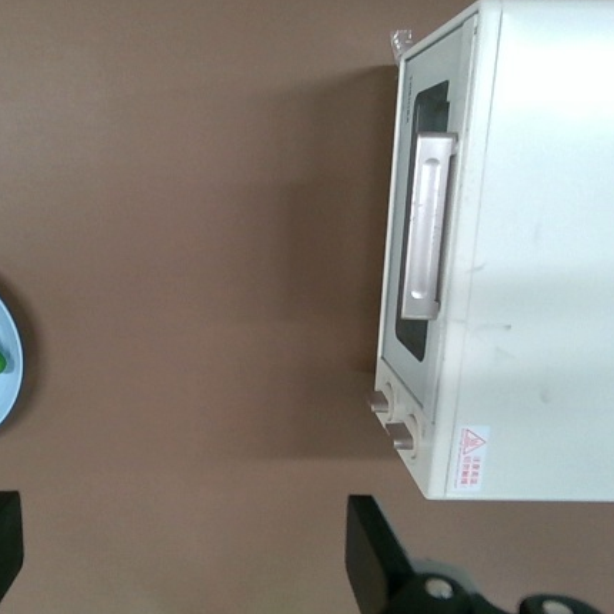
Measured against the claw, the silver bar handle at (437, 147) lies right.
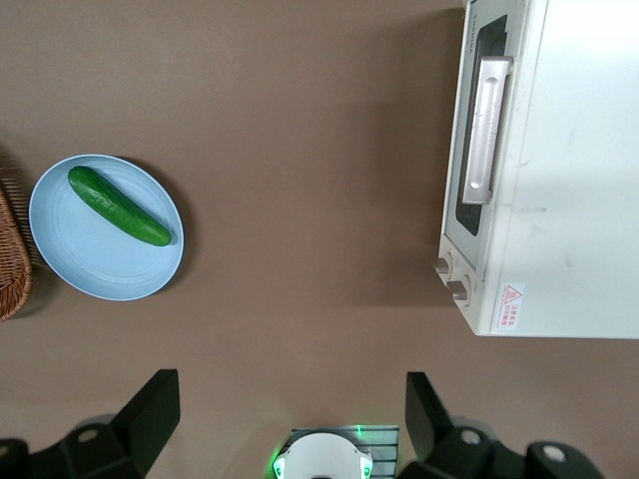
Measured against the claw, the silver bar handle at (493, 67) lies right.
